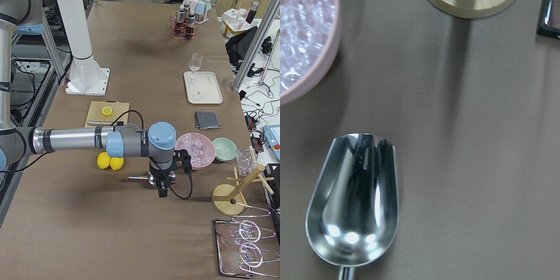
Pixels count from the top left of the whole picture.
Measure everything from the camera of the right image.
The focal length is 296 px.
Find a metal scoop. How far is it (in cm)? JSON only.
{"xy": [354, 205], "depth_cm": 33.0}
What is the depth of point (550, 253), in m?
0.36
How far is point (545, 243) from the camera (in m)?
0.36
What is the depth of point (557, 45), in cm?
37.5
